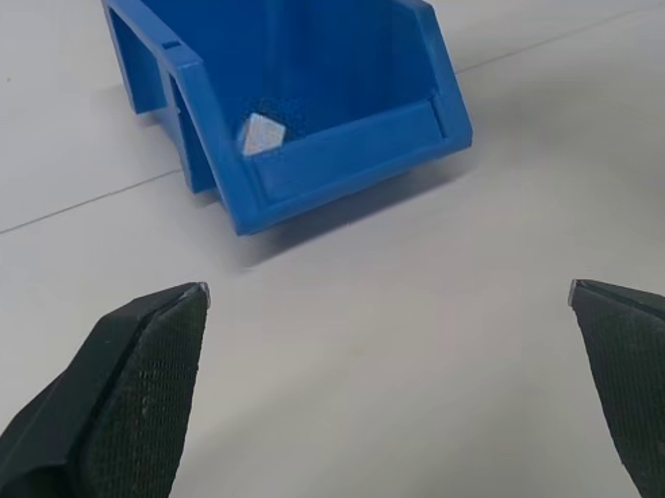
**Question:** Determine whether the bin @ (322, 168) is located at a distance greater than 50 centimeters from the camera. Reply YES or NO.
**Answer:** NO

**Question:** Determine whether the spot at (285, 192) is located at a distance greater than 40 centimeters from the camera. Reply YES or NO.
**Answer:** NO

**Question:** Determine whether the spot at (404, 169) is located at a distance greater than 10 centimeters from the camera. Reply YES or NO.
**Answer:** YES

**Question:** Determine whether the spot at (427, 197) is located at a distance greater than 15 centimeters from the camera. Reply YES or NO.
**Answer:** YES

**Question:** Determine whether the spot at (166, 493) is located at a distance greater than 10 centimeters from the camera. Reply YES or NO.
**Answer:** NO

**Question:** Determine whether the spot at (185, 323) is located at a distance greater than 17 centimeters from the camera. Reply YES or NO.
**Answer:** NO

